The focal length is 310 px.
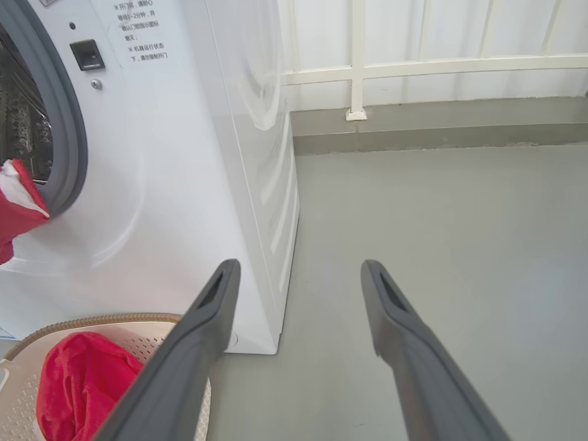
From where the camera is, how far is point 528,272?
62.5 centimetres

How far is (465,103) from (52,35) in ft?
4.337

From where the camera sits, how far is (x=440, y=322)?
555 mm

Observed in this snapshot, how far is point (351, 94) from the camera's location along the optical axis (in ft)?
3.820

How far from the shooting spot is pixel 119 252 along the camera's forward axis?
0.379 m

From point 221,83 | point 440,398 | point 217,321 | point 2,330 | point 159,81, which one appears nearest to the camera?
point 440,398

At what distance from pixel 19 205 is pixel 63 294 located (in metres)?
0.204

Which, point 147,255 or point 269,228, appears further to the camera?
point 269,228

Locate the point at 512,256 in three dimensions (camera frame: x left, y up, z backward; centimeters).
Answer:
(-47.9, -7.9, -66.6)

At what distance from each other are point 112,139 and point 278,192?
284 millimetres

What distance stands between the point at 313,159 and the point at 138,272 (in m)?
0.854

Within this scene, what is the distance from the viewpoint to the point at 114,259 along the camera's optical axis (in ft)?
1.272

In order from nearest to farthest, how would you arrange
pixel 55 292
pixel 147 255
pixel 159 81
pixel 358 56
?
1. pixel 159 81
2. pixel 147 255
3. pixel 55 292
4. pixel 358 56

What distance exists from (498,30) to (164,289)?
4.321 feet

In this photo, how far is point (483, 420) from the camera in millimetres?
55

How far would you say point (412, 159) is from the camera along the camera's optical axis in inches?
41.96

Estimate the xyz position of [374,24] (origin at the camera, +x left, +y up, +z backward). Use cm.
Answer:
(-27.4, 67.4, -110.5)

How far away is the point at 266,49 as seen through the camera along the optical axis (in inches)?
18.71

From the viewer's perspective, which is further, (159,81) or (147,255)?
(147,255)

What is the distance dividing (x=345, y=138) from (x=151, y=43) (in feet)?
3.106

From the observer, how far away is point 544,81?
1.184 metres

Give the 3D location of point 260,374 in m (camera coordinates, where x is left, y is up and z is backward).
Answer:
(0.060, -0.267, -0.510)

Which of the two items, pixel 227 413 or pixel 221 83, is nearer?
pixel 221 83
